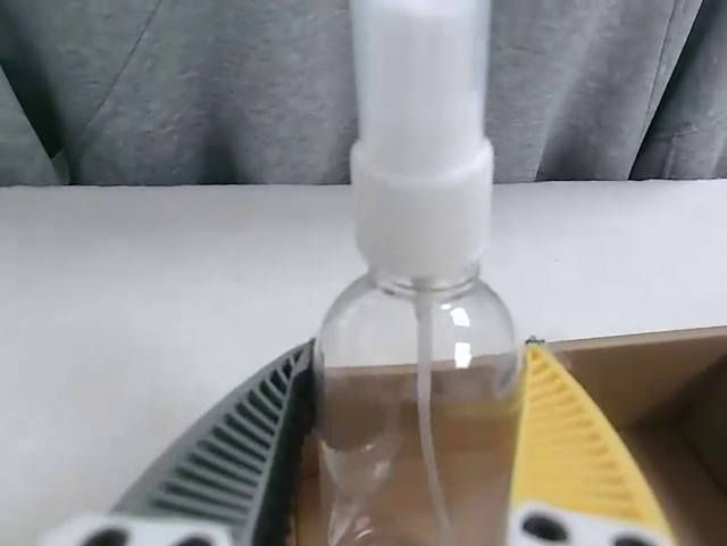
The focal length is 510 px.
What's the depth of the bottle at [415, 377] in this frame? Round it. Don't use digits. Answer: Four inches.
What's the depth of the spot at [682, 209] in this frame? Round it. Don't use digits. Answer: Thirteen inches.
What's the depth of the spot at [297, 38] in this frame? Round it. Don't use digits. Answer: Eleven inches.
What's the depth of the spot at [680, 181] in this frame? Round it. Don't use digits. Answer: Fourteen inches.
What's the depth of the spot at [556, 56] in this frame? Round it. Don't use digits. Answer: Twelve inches.
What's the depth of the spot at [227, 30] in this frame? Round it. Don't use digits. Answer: Eleven inches.
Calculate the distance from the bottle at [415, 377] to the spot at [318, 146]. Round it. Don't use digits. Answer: Ten inches.
